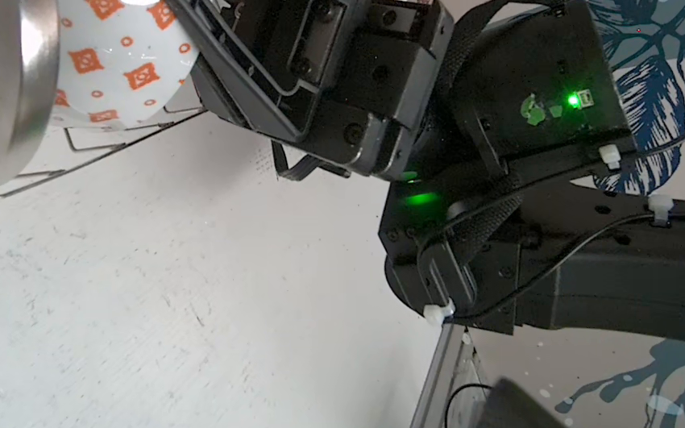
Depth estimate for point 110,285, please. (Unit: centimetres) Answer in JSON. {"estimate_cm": 29.0}
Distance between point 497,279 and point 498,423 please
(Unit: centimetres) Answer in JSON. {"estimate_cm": 20.2}
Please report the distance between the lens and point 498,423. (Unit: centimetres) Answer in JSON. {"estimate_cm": 10.6}
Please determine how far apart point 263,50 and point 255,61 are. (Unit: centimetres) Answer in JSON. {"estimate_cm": 2.1}
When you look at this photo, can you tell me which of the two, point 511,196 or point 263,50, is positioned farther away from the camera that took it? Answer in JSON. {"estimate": "point 511,196"}
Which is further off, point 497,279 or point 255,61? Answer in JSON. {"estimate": "point 497,279"}
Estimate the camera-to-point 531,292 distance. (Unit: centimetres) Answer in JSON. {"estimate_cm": 30.5}
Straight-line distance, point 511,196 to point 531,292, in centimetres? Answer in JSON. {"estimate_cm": 5.1}
